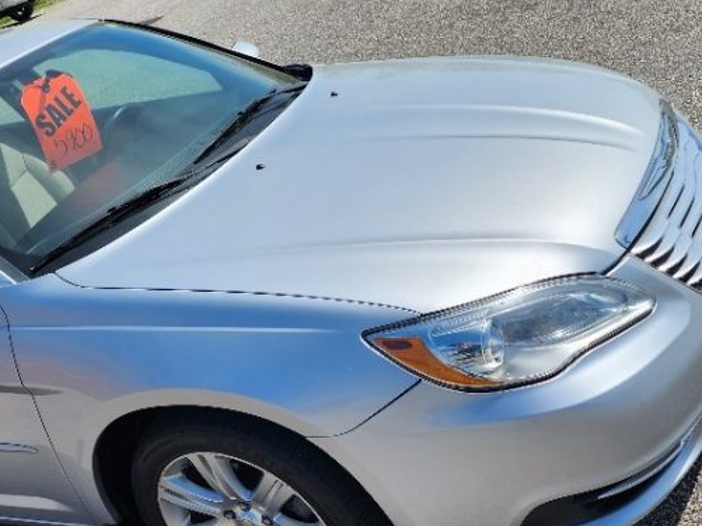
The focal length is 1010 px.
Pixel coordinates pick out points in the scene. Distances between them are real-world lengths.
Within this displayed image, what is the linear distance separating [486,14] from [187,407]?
7178 millimetres

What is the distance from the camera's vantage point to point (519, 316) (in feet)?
8.25

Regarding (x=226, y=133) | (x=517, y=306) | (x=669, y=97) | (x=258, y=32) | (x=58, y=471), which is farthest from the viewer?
(x=258, y=32)

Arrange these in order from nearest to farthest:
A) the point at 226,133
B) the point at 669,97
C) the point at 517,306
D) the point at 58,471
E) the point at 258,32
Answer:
the point at 517,306, the point at 58,471, the point at 226,133, the point at 669,97, the point at 258,32

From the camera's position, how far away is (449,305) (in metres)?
2.49

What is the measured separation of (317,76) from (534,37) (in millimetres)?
4435

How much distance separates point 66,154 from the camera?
11.0 feet

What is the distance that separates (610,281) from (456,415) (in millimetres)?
556

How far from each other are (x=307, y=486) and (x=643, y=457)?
0.84 metres

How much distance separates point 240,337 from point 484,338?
606mm

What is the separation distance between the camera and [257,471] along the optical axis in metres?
2.73

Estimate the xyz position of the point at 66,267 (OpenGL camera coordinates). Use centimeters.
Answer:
(-83, -1, -289)

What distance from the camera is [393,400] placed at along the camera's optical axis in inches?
96.4

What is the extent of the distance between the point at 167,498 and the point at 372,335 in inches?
34.5

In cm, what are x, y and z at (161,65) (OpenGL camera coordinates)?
(-76, 79, -404)

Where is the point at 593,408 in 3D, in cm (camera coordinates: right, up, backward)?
(57, -35, -246)

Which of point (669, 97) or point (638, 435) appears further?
point (669, 97)

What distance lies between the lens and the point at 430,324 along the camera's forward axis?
247 centimetres

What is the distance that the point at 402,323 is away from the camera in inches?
97.4

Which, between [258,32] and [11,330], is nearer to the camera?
[11,330]

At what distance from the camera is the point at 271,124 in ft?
11.8

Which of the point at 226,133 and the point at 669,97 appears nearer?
the point at 226,133

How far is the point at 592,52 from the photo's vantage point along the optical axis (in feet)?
24.6
